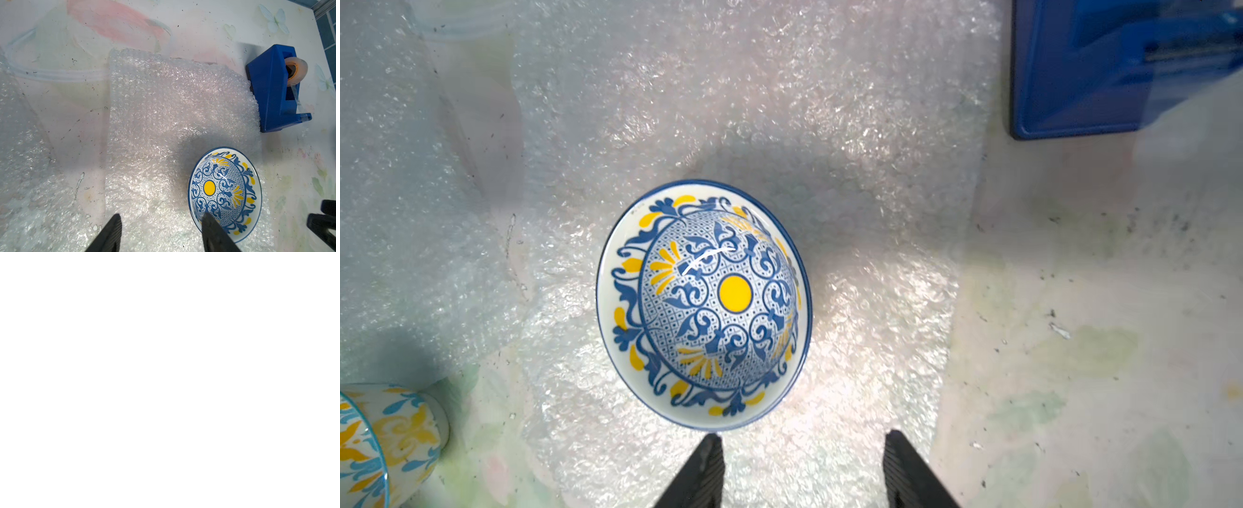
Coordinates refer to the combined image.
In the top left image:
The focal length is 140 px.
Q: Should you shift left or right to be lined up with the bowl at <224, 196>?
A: right
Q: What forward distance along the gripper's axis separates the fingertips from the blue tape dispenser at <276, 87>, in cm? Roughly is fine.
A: 22 cm from the fingertips.
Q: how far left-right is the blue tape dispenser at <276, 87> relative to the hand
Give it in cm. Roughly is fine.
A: It comes to 22 cm to the right.
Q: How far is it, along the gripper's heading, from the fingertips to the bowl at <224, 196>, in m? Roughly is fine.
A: 0.10 m.
